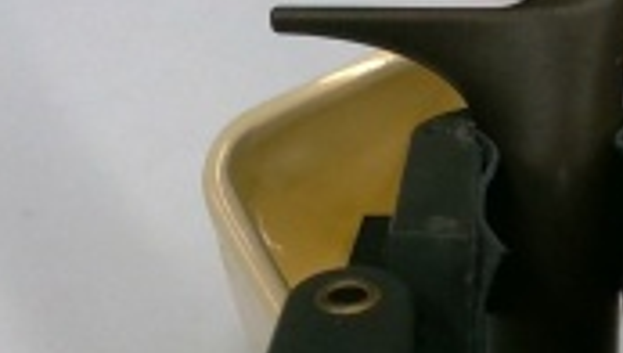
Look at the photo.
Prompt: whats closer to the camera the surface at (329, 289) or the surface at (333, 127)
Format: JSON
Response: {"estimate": "surface at (329, 289)"}

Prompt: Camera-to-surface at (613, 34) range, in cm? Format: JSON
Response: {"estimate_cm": 9.0}

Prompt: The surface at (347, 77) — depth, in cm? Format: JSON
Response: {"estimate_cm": 18.1}

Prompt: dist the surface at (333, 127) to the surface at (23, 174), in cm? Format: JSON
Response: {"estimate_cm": 15.4}

